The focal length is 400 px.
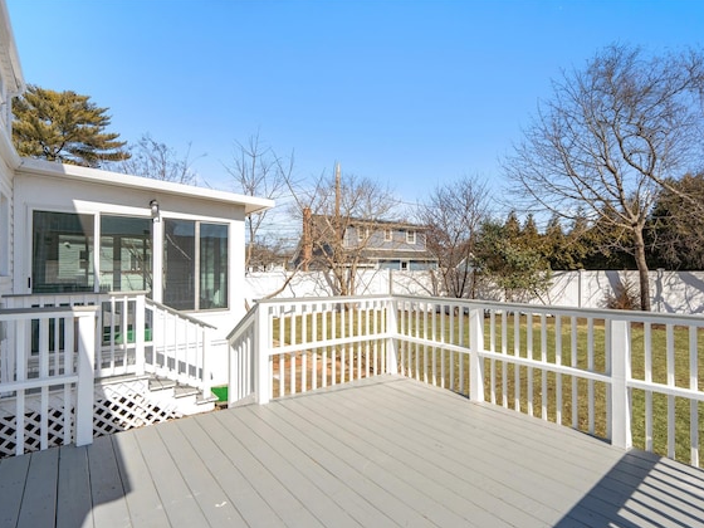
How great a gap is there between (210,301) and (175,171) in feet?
38.3

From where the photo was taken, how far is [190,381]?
5.38 meters

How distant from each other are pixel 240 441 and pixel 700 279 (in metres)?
13.2

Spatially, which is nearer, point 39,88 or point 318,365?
point 318,365

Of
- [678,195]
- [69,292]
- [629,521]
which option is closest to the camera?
[629,521]

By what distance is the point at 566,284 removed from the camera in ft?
41.7

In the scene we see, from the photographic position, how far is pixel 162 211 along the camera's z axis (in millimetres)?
6348

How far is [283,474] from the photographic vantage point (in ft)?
8.33

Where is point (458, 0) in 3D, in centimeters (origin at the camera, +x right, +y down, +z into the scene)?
(188, -465, 701)

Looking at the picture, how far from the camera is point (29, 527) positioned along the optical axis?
1996mm

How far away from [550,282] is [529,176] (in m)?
3.42

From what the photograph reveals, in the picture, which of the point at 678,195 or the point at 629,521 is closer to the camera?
the point at 629,521

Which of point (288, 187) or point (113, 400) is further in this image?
point (288, 187)

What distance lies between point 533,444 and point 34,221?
248 inches

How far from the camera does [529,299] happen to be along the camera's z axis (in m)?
12.7

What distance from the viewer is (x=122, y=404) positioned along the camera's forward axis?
486 centimetres

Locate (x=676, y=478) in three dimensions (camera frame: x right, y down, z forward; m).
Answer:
(1.99, 1.31, 2.38)

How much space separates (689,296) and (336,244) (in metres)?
10.8

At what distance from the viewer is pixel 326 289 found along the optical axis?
15032mm

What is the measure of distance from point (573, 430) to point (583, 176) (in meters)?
10.5

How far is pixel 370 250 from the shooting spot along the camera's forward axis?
50.6 ft

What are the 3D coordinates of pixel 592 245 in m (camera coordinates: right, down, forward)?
(7.90, -0.59, 12.87)

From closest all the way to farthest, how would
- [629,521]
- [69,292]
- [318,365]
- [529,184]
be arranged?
[629,521] < [69,292] < [318,365] < [529,184]
